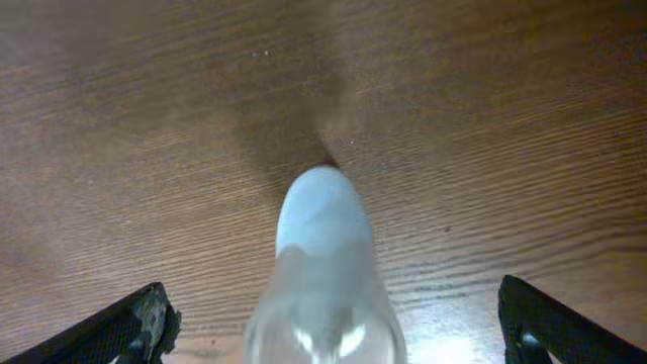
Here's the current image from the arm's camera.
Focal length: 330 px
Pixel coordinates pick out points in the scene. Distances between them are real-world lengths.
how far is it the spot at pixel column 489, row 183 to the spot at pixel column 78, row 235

about 10.0 inches

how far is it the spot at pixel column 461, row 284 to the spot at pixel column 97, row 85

about 9.9 inches

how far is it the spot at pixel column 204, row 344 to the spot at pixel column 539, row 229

about 8.5 inches

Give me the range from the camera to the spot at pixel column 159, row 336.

about 3.5 inches

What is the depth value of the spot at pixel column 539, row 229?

about 7.7 inches

